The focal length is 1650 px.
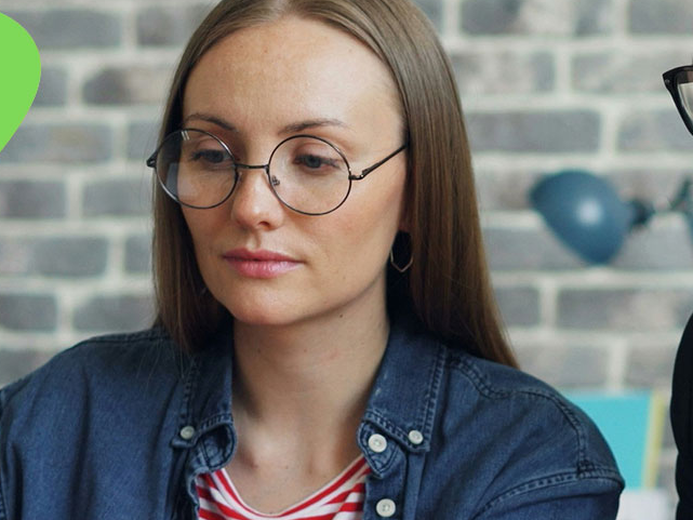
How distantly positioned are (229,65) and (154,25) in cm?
151

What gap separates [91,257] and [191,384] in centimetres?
142

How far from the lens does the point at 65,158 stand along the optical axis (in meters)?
3.06

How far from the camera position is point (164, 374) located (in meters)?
1.67

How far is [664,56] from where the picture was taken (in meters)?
2.75

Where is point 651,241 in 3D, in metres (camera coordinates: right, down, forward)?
(0.51, -0.03, 2.74)

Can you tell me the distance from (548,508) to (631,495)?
1221mm

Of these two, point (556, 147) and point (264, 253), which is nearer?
point (264, 253)

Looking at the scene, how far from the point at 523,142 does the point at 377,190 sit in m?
1.31

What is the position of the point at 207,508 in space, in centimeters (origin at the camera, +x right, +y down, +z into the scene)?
(-13, 23, 156)

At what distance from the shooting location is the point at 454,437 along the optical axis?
152cm

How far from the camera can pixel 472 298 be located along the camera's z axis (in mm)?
1632

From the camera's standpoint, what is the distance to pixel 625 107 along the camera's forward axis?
2767 millimetres

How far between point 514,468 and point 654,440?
1303mm

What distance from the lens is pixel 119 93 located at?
3.04 m

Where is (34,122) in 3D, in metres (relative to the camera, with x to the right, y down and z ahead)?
(-0.56, -0.25, 3.08)

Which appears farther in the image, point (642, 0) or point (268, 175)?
point (642, 0)

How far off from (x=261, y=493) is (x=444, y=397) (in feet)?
0.64

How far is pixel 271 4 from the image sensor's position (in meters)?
1.58

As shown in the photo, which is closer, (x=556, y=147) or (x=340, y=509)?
(x=340, y=509)

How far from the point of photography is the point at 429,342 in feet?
5.37
